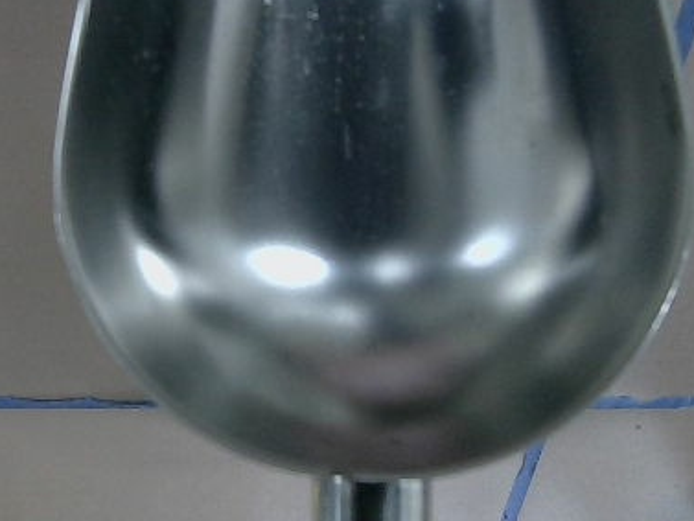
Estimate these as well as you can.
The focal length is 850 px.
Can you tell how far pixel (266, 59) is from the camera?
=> Approx. 11.3 cm
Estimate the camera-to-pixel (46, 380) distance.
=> Approx. 44.4 cm
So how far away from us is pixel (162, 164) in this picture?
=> Approx. 11.4 cm
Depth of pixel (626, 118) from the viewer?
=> Approx. 13.2 cm
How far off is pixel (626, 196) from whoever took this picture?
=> Approx. 12.8 cm
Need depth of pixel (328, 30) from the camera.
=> Approx. 11.3 cm
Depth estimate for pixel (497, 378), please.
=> Approx. 11.4 cm
